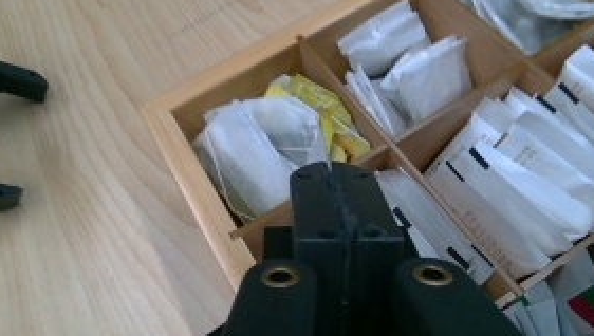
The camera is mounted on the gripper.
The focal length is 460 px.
What is the depth value of point (210, 30)? Answer in mm. Leave out the unit. 327
What is the depth value of point (351, 320)? Answer in mm. Leave out the unit. 81
What is the depth value of point (394, 9)? Answer in mm. Leave out the unit. 224
What is the depth value of point (170, 83)? Answer in mm. Leave out the unit. 308
What is the depth value of point (529, 237)? Answer in mm. Leave out the unit. 157
